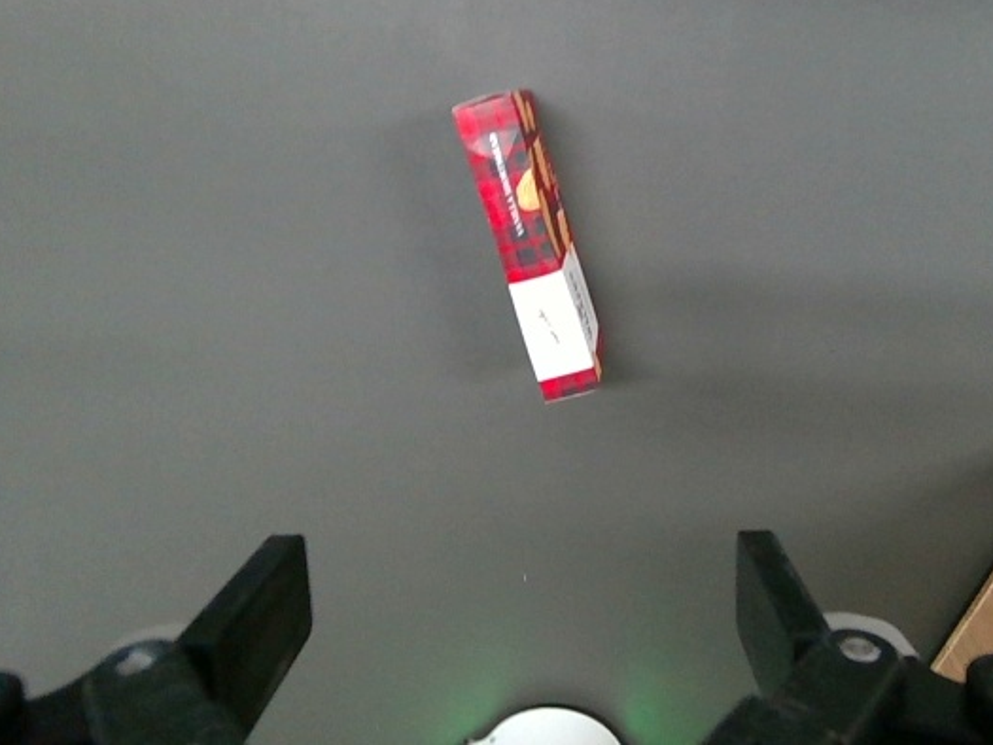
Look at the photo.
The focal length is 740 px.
Input: How far up or down in the gripper frame must the TCP shift to be aligned with the box located at <532, 242>?
(A) down by 0.036 meters (B) up by 0.036 meters
Output: (B) up by 0.036 meters
Input: Along the approach vector, what's the offset from the TCP to the box located at <532, 242>?
(A) 0.537 meters (B) 0.338 meters
Output: (B) 0.338 meters
